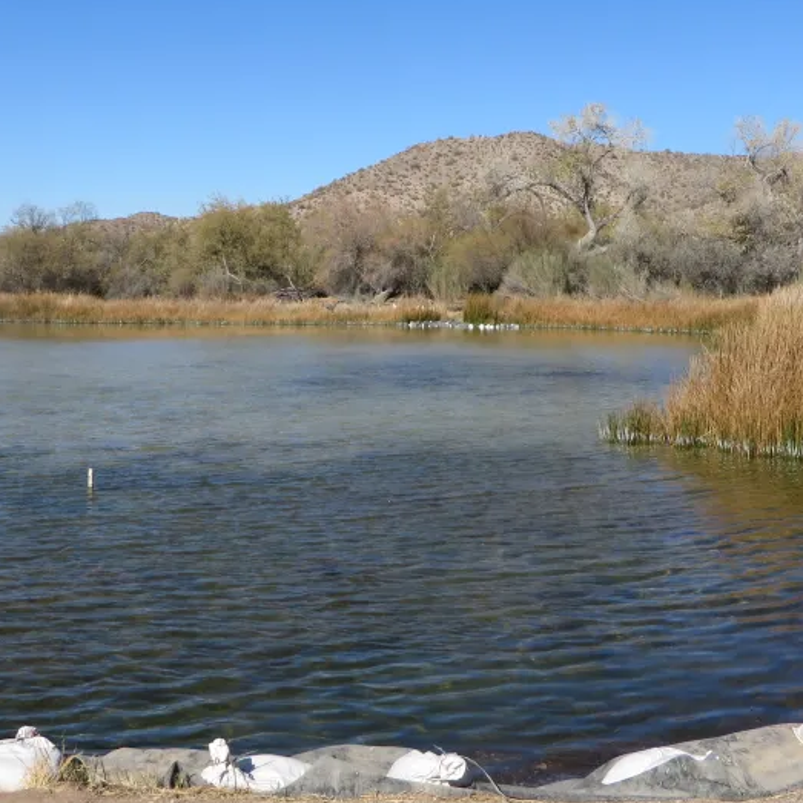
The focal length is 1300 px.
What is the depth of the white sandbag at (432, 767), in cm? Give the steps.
Edge pixels: (391, 764), (467, 771)
Physical size ≈ 35.0 cm
Size in the image = √((467 - 391)² + (771 - 764)²) = 76 px
Distance from the camera = focal length · physical size / size in the image = 1300 · 35.0 / 76 = 598.7 cm
